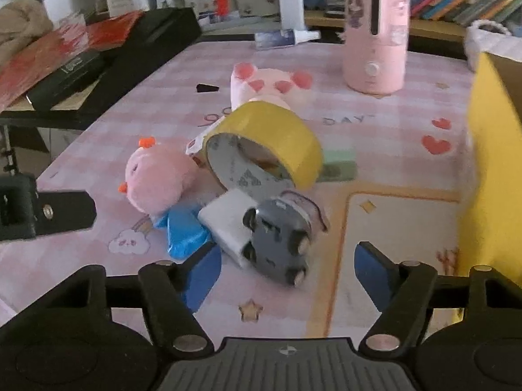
As a shutter curtain closes across the frame starting from the left, which is hidden last, the pink cylindrical humidifier at (376, 35) or the grey toy car at (283, 224)?
=> the pink cylindrical humidifier
From the camera's view, the pink cylindrical humidifier at (376, 35) is on which side of the grey toy car at (283, 224): left or right?
=> right
